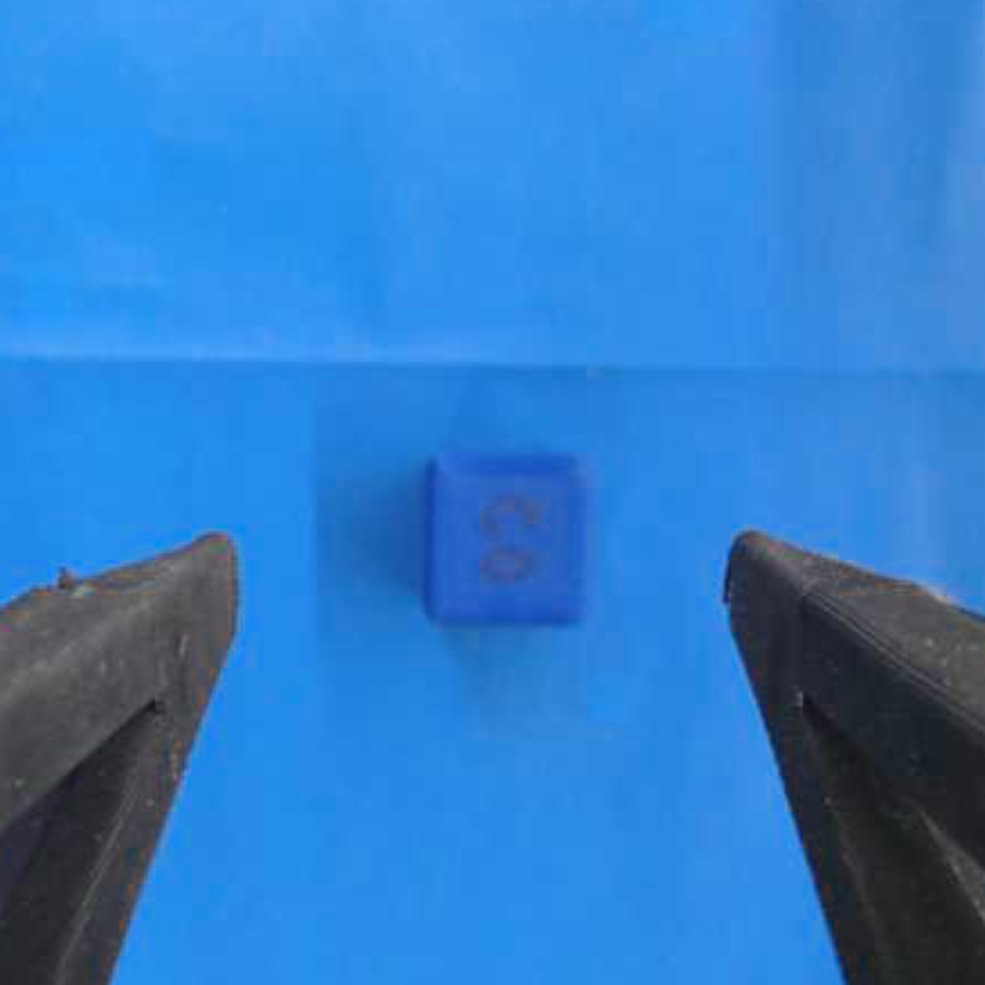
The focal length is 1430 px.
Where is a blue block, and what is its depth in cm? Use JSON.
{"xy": [502, 540], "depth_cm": 33.9}
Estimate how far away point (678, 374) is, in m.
0.381
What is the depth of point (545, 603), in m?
0.339
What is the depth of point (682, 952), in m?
0.381
